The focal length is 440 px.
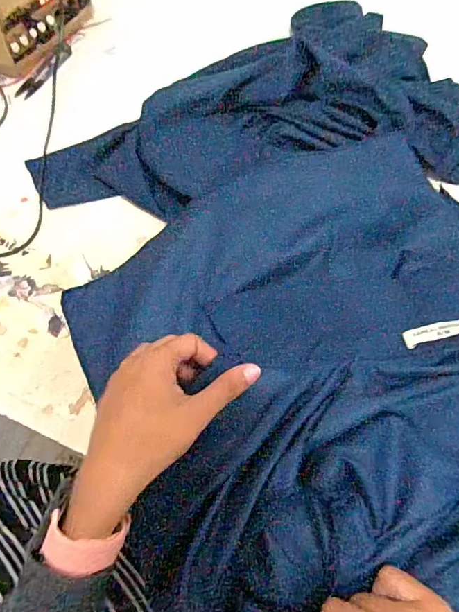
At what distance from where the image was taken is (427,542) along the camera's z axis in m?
0.32

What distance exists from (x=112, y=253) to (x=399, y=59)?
1.293 ft

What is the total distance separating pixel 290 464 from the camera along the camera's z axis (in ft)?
1.09

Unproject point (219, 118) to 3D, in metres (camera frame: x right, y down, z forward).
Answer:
(-0.011, -0.211, 0.511)

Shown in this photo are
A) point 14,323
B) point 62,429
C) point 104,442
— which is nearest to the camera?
point 104,442

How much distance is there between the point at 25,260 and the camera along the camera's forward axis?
18.25 inches

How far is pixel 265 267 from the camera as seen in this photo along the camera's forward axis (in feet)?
1.37

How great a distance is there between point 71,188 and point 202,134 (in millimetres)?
158

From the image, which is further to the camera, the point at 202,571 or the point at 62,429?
the point at 62,429

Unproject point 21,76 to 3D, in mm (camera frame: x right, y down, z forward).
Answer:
(-274, -301, 598)

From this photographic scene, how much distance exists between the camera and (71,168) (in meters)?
0.51

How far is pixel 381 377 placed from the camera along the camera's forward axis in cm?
36.4

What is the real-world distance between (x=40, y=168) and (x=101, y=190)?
0.08 metres

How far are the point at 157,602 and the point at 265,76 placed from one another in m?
0.52

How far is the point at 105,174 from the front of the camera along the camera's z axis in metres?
0.50

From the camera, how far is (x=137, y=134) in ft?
1.70

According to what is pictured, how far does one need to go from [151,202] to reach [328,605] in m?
0.40

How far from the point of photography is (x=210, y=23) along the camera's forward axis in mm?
711

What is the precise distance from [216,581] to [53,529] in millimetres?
116

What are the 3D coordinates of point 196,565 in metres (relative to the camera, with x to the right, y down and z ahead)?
(-0.023, 0.179, 0.300)

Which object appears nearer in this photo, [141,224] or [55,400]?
[55,400]

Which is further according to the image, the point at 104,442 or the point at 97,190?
the point at 97,190

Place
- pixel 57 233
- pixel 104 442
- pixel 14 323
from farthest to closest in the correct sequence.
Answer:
pixel 57 233, pixel 14 323, pixel 104 442
